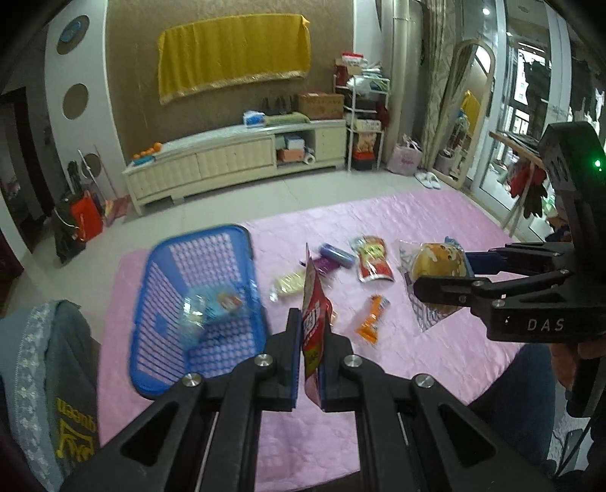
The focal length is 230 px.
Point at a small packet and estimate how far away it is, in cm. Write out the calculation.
Pixel: (371, 251)
Edge pixels: (358, 263), (386, 256)
Size in the image = √((386 − 358)² + (263 − 256)²) = 29 px
Physical size ≈ 6.2 cm
Distance from the camera = focal length × physical size / size in the image = 230 × 6.2 / 29 = 49.2 cm
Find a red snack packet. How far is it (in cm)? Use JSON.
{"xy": [316, 306], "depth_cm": 9.7}
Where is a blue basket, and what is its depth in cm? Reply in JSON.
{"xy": [217, 255], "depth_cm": 39.2}
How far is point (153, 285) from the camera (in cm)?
30.9
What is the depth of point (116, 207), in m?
1.499
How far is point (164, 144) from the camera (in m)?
1.431
